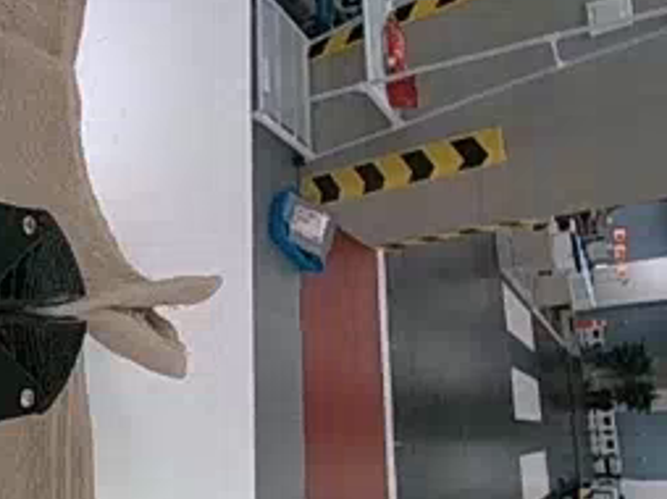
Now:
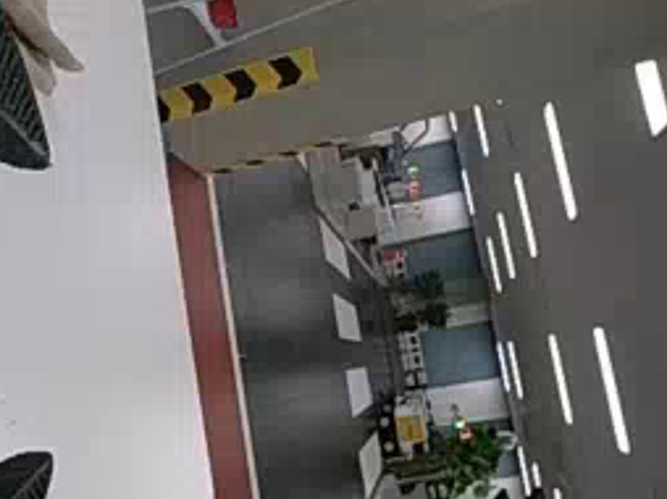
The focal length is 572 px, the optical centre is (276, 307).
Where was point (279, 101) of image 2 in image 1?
[461, 182]
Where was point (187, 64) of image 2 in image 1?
[361, 144]
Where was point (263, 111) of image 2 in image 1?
[442, 192]
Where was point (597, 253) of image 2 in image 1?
out of view
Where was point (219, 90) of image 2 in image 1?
[393, 171]
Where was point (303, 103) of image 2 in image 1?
[488, 184]
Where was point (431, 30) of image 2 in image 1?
[657, 105]
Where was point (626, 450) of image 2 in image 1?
out of view
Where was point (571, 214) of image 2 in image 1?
out of view
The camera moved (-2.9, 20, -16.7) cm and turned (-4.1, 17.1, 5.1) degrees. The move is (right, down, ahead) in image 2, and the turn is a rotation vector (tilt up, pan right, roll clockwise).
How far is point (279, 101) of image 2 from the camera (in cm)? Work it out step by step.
Match in image 1: (461, 182)
Lens distortion: small
With the camera's turn undone = (461, 182) rotated by (4.1, -17.1, -5.1) degrees = (273, 137)
Parallax in y = 137 - 101 = 36 px
Pixels from centre = 137 - 307 = -170 px
Depth = (focal length * move down - pixels from centre * move ahead) / parallax = (572 * 20 - (-170) * (-16.7)) / 36 = (11440 - 2839) / 36 = 8601 / 36 = 238.9 cm
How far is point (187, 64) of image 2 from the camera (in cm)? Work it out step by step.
Match in image 1: (361, 144)
Lens distortion: small
With the camera's turn undone = (361, 144) rotated by (4.1, -17.1, -5.1) degrees = (172, 98)
Parallax in y = 98 - 64 = 34 px
Pixels from centre = 98 - 307 = -209 px
Depth = (focal length * move down - pixels from centre * move ahead) / parallax = (572 * 20 - (-209) * (-16.7)) / 34 = (11440 - 3490.3) / 34 = 7949.7 / 34 = 233.8 cm
